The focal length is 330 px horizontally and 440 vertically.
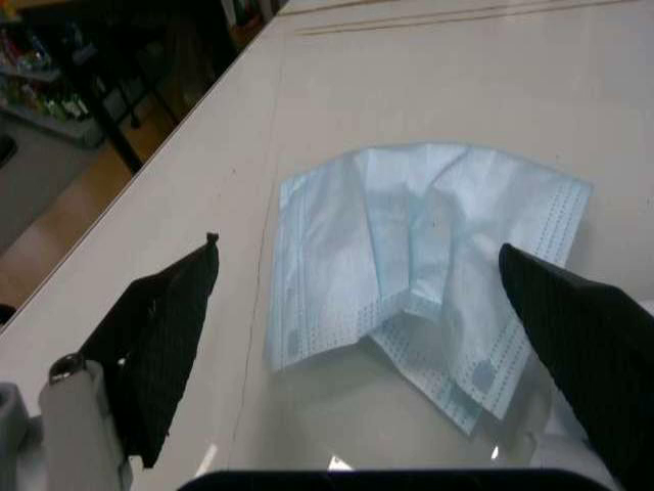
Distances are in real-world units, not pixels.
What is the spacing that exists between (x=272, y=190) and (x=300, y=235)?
0.051 metres

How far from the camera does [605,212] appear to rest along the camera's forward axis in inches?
5.42

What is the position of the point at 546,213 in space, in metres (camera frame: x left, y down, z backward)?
(-0.083, -0.009, -0.123)

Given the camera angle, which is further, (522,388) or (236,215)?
(236,215)

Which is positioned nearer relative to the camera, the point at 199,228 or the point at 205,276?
the point at 205,276

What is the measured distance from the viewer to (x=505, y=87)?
0.190 m

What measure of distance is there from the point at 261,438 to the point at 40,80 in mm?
2647

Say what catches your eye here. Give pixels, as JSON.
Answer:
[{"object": "folded pale-blue paper", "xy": [430, 247]}]

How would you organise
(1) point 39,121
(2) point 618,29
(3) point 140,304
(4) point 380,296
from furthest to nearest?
(1) point 39,121 → (2) point 618,29 → (4) point 380,296 → (3) point 140,304

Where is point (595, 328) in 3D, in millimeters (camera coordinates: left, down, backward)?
(-65, 15, -79)

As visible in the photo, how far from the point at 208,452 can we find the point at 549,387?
0.129 metres

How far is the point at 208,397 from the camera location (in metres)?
0.147

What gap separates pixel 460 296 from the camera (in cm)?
12.4

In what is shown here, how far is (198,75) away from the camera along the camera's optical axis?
1.695m

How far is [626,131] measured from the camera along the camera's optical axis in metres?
0.153

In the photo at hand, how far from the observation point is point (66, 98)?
210.0 centimetres

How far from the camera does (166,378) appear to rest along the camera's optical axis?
0.083 m

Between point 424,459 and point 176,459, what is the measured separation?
3.94 inches
